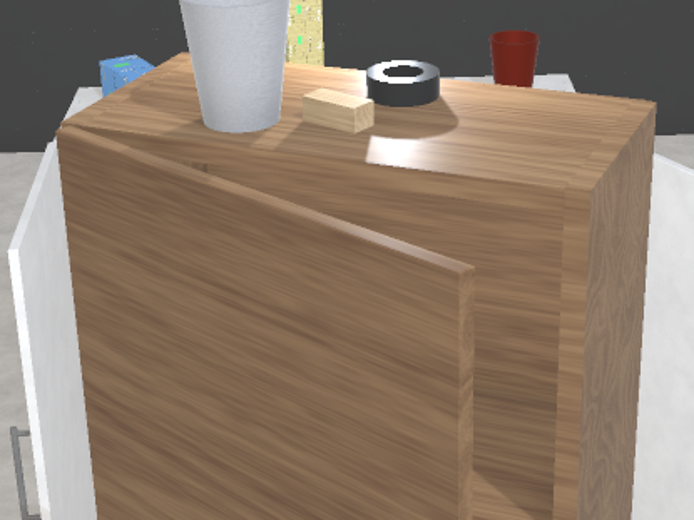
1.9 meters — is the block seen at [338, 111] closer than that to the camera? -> yep
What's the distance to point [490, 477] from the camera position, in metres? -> About 1.18 meters from the camera.
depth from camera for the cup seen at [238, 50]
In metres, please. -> Estimated at 1.08 meters.
